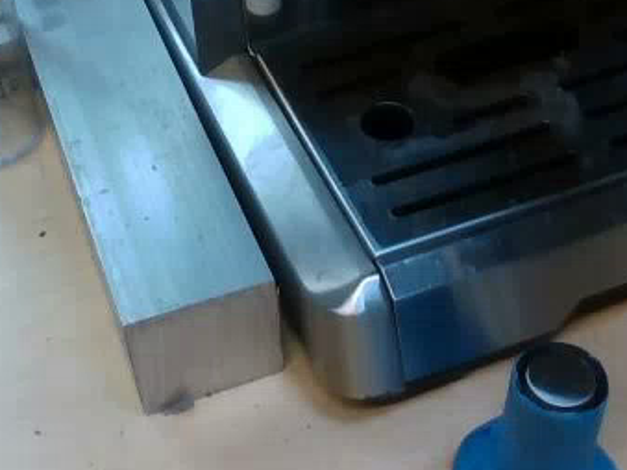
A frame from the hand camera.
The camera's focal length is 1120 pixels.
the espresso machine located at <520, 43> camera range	41.9 centimeters
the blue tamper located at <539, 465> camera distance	31.7 centimeters
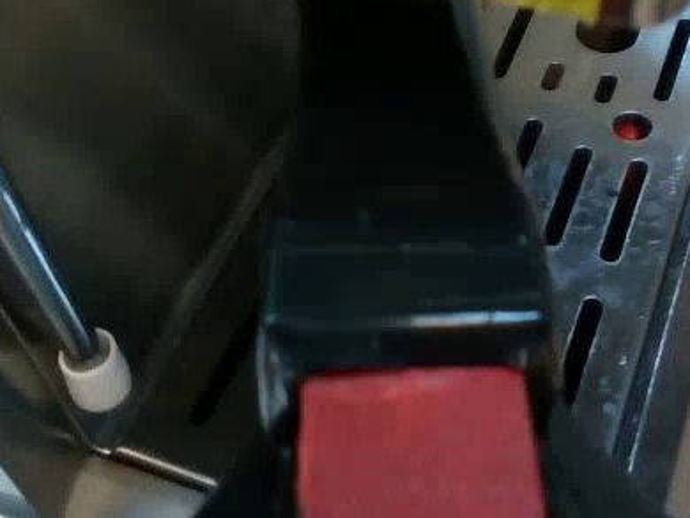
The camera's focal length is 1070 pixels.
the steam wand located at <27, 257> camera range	19.3 centimeters
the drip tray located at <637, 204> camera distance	28.7 centimeters
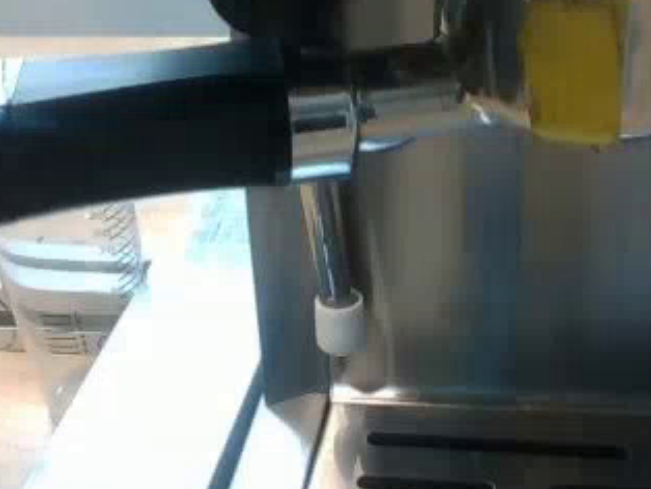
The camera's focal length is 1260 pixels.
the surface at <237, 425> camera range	35.2 centimeters
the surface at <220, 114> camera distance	22.0 centimeters
